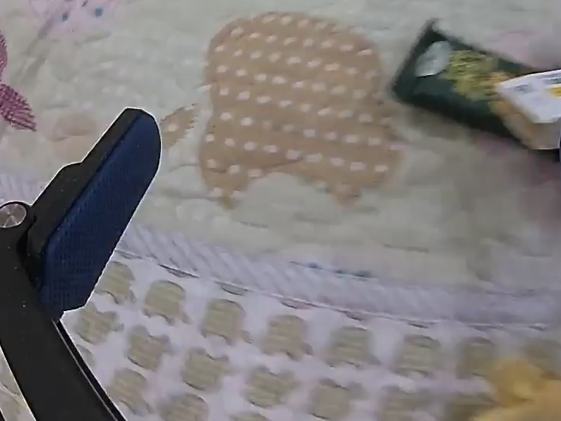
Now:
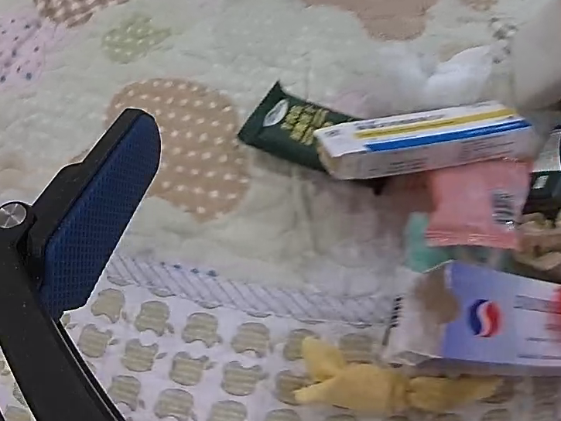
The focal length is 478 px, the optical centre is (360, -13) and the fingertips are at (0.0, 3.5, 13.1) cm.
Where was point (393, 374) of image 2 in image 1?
out of view
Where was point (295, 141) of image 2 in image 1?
[461, 95]
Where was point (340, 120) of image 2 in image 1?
[518, 70]
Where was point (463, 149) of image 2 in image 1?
out of view
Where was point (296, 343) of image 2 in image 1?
[476, 358]
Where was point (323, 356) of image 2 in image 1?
[516, 375]
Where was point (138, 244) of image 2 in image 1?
[258, 238]
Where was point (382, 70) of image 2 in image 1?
[557, 9]
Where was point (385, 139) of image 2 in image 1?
out of view
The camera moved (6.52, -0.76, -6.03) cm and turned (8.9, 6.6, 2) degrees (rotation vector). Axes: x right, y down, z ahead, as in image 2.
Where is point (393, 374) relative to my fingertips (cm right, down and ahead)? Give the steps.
Same point in image 1: out of view, so can't triangulate
Depth by eye ≈ 16.0 cm
Right of the camera ≈ 1.4 cm
Down from the camera ≈ 17.2 cm
From the fingertips = (right, down, depth) - fingertips = (1.4, 17.2, 16.0) - (0.0, 3.5, 13.1) = (1.4, 13.7, 2.9) cm
Between the fingers? no
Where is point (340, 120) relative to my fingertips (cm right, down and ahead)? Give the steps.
Same point in image 1: (518, 70)
Lens distortion: small
Corrected for the turn = (518, 70) rotated by (-8.9, -6.6, -2) degrees = (468, 141)
Shift in x = 468 - 340 = 128 px
Pixels from centre = 468 - 360 = 108 px
Depth = (focal length · move right - pixels from centre · move ahead) / shift = (478 · 6.52 - 108 · (-6.03)) / 128 = (3116.56 - (-651.24)) / 128 = 3767.8 / 128 = 29.4 cm
Right of the camera ≈ -1.2 cm
Down from the camera ≈ 8.5 cm
From the fingertips = (right, down, depth) - fingertips = (-1.2, 8.5, 29.4) - (0.0, 3.5, 13.1) = (-1.2, 5.0, 16.3) cm
Between the fingers? no
